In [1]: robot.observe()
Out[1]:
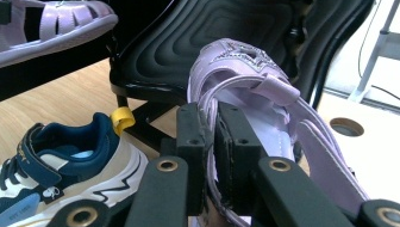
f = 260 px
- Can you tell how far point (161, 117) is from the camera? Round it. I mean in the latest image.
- 45cm.
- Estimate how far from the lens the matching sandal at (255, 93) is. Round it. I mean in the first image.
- 14cm.
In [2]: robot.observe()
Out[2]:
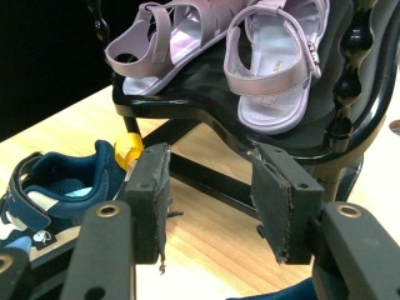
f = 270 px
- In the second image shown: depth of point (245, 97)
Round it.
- 23cm.
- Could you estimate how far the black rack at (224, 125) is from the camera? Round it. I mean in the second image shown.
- 23cm.
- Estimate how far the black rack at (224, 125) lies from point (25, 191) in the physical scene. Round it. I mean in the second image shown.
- 17cm.
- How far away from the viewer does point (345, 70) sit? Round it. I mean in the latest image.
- 16cm.
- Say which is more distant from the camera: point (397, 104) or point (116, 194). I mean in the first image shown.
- Point (397, 104).
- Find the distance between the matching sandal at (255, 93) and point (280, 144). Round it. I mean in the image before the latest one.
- 3cm.
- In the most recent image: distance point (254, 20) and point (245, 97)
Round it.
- 9cm.
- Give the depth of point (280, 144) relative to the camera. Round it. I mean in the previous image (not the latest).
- 15cm.
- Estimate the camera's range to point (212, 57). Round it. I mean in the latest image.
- 29cm.
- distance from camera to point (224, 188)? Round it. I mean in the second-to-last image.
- 9cm.
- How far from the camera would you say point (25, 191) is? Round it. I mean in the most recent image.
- 22cm.
